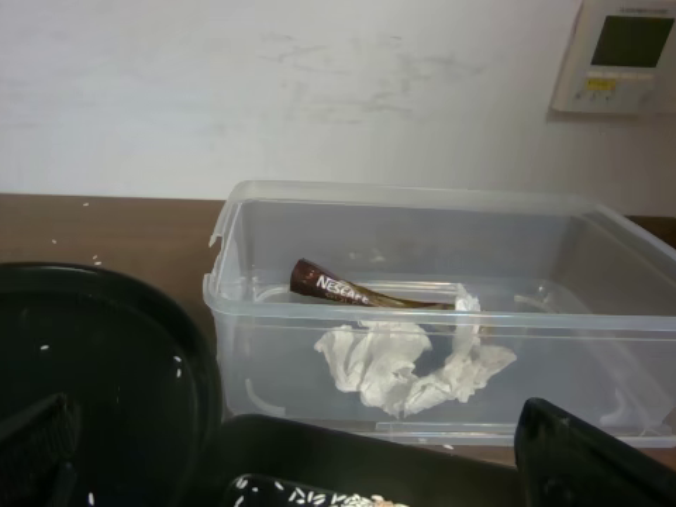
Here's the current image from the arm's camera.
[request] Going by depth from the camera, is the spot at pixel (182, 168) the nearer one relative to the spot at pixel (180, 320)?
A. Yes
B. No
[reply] B. No
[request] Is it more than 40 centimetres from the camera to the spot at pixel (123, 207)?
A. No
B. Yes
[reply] B. Yes
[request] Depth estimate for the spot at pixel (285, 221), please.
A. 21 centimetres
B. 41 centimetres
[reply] B. 41 centimetres
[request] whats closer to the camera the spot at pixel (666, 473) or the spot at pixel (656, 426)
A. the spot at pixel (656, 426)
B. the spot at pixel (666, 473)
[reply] B. the spot at pixel (666, 473)
